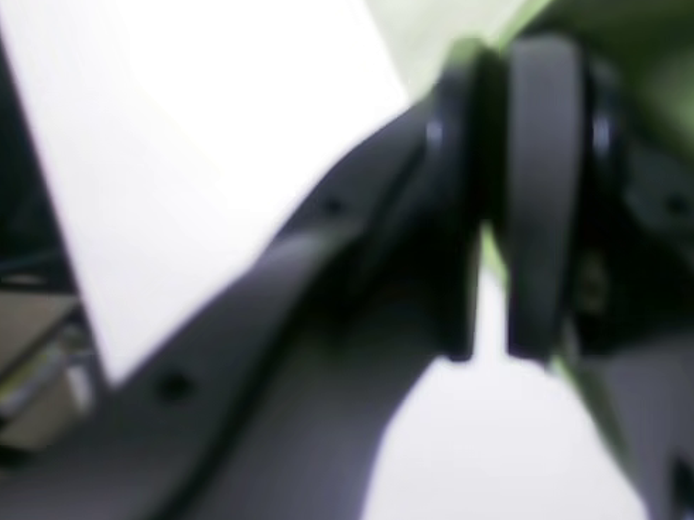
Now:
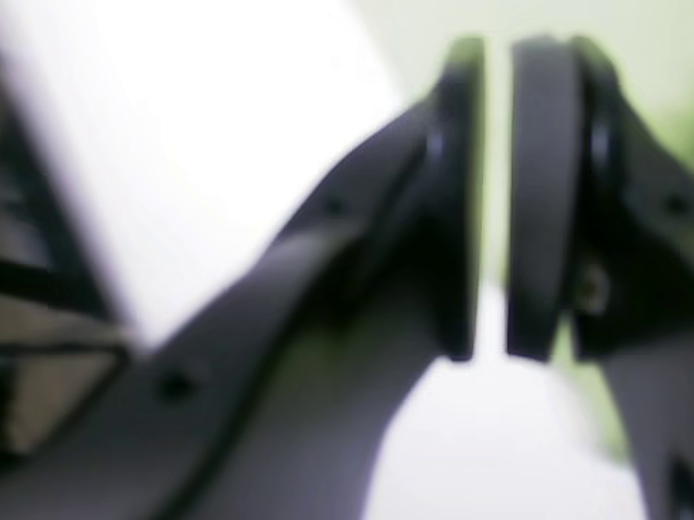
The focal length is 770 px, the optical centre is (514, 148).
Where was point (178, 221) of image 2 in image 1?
[134, 141]
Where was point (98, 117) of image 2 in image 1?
[63, 37]
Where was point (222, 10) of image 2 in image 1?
out of view
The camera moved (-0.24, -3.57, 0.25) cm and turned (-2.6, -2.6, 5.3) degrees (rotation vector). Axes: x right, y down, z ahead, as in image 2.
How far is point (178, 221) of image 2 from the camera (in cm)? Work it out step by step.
In image 1: (134, 141)
Lens distortion: small
With the camera's turn undone = (134, 141) rotated by (2.6, 2.6, -5.3) degrees = (176, 139)
Disparity in y = 139 - 221 = -82 px
Pixels from centre = 139 - 148 = -9 px
Depth = (focal length * move down - pixels from centre * move ahead) / disparity = (770 * (-3.57) - (-9) * 0.25) / (-82) = (-2748.9 - (-2.25)) / (-82) = -2746.65 / (-82) = 33.5 cm
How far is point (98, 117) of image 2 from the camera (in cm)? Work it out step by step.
In image 1: (63, 37)
Lens distortion: small
With the camera's turn undone = (63, 37) rotated by (2.6, 2.6, -5.3) degrees = (96, 44)
Disparity in y = 44 - 117 = -73 px
Pixels from centre = 44 - 148 = -104 px
Depth = (focal length * move down - pixels from centre * move ahead) / disparity = (770 * (-3.57) - (-104) * 0.25) / (-73) = (-2748.9 - (-26)) / (-73) = -2722.9 / (-73) = 37.3 cm
